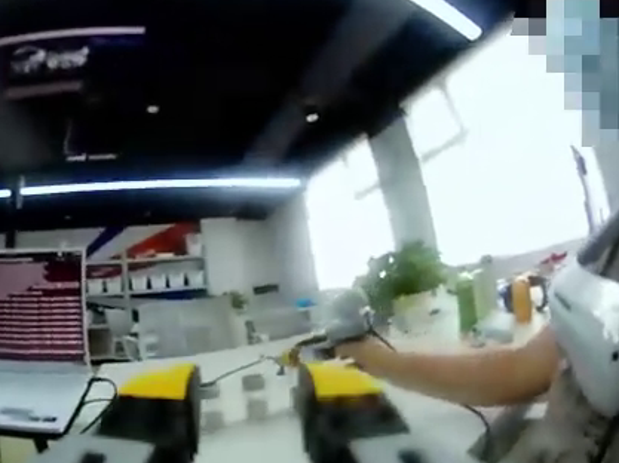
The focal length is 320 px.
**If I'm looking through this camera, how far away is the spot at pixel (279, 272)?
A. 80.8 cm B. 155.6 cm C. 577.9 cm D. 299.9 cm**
C.

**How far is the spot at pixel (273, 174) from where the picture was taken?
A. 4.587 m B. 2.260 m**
A.

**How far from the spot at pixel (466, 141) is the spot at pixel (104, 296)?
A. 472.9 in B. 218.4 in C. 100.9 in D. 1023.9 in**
B.

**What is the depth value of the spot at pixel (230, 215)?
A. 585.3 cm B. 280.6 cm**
A.

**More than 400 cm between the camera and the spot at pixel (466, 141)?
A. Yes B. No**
B.

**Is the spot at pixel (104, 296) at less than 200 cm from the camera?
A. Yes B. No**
B.

